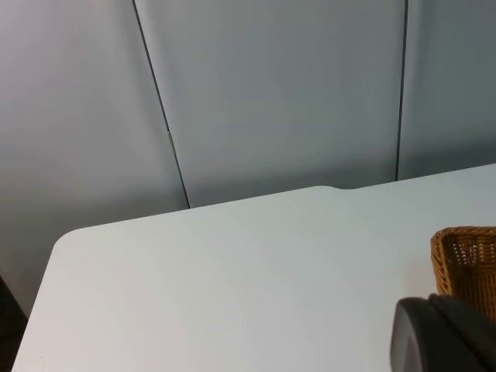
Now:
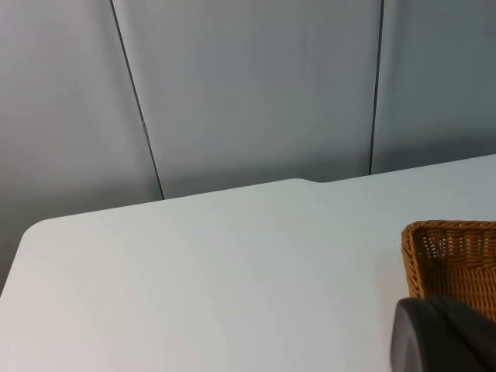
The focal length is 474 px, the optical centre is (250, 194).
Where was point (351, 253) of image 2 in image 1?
[379, 261]
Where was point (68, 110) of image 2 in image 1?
[97, 122]
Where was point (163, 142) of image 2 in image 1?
[188, 151]
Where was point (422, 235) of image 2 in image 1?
[452, 242]
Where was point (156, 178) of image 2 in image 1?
[182, 187]
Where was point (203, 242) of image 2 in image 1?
[229, 250]
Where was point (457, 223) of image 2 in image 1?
[488, 229]
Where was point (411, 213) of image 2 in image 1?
[440, 219]
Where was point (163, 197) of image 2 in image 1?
[188, 205]
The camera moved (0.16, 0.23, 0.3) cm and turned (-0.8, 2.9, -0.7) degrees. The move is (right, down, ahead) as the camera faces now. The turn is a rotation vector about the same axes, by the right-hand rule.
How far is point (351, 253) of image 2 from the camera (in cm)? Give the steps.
Match in image 1: (379, 261)
Lens distortion: small
Corrected for the turn = (379, 261) rotated by (0.8, -2.9, 0.7) degrees = (353, 255)
Disparity in x = 353 − 351 = 2 px, too small to triangulate
Estimated depth ≈ 69.1 cm
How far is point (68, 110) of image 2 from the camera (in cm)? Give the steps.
Match in image 1: (97, 122)
Lens distortion: small
Corrected for the turn = (97, 122) rotated by (0.8, -2.9, 0.7) degrees = (71, 112)
Disparity in x = 71 − 68 = 3 px, too small to triangulate
Estimated depth ≈ 79.7 cm
